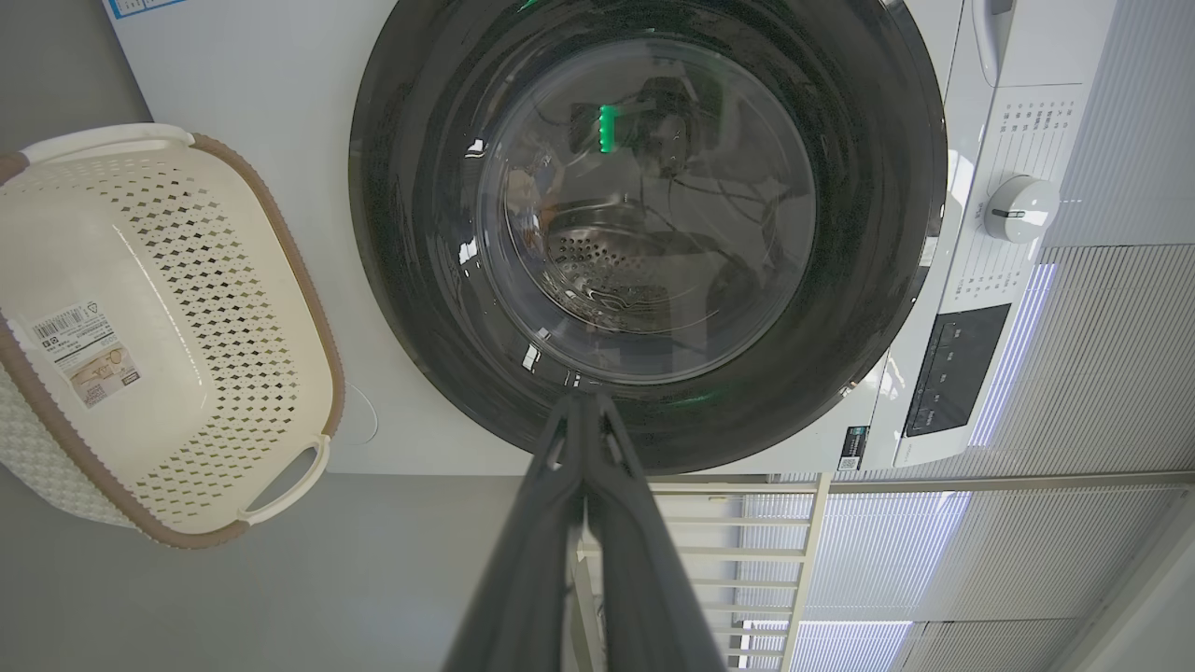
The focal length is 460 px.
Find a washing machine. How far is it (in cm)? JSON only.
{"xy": [624, 197], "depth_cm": 39.6}
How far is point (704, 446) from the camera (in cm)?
42.4
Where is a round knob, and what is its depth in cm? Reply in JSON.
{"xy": [1022, 206], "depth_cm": 33.8}
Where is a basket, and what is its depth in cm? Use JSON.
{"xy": [172, 381], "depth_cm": 41.0}
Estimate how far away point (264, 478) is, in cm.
38.0
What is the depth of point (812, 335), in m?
0.38
